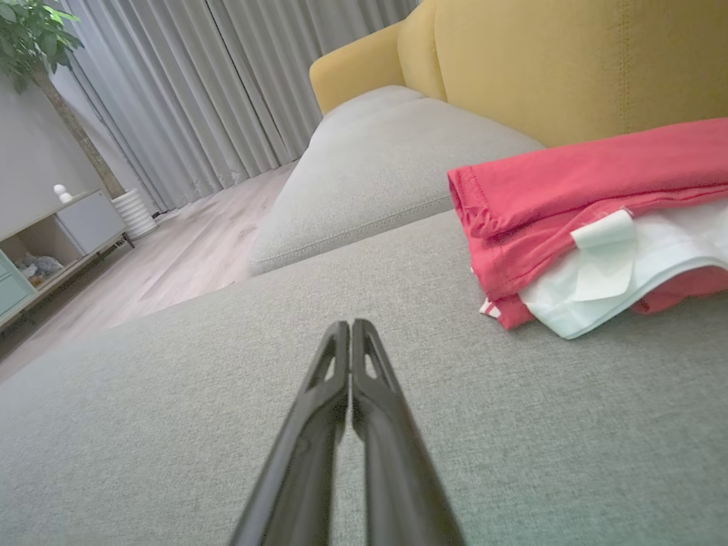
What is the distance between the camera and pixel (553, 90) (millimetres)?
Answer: The camera is 610 mm from pixel (553, 90).
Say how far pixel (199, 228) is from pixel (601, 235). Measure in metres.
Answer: They're about 2.762 m apart.
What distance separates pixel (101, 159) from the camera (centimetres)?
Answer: About 291.5 cm.
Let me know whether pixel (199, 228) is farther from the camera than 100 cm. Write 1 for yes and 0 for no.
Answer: 1
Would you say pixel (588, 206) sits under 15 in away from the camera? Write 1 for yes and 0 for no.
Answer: 1
